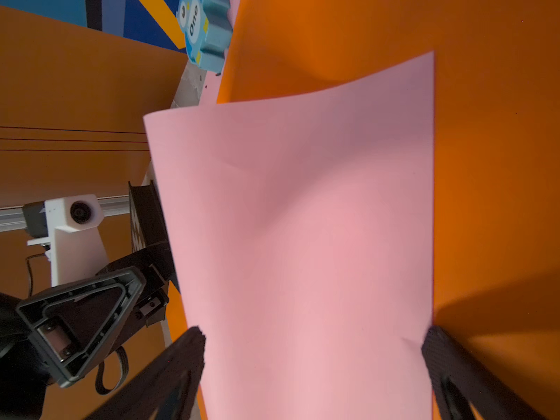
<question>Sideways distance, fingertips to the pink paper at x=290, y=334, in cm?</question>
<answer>Left by 1.5 cm.</answer>
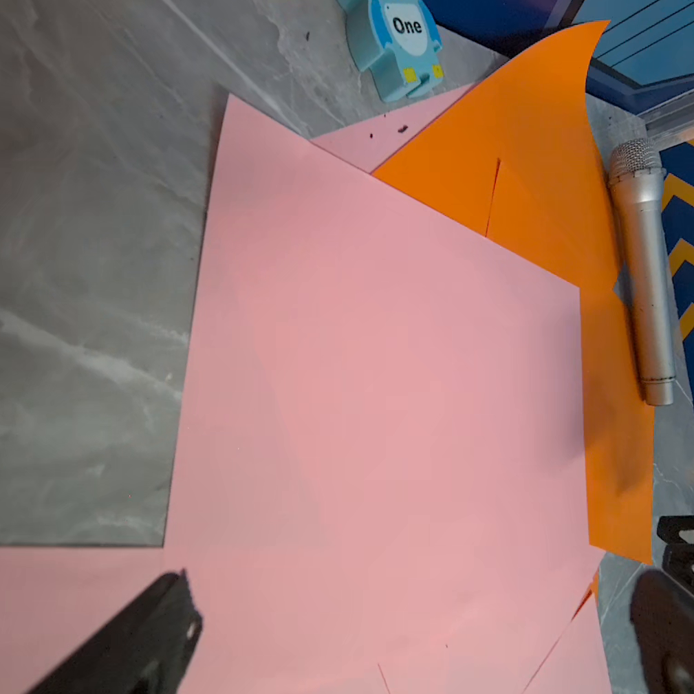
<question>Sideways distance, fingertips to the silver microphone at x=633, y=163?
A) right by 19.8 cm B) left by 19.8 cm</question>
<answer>A</answer>
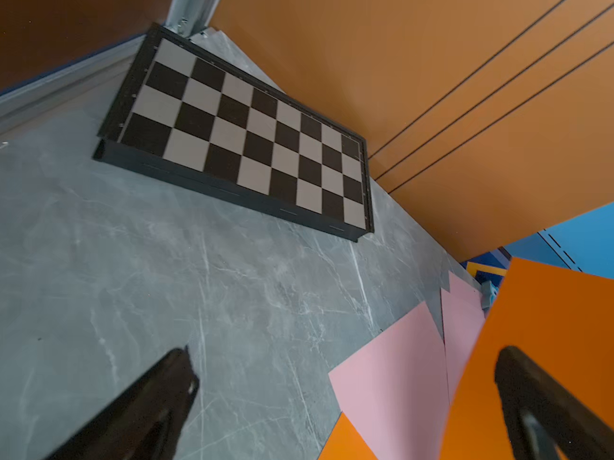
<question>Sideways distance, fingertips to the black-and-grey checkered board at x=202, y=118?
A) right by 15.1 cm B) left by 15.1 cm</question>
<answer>B</answer>
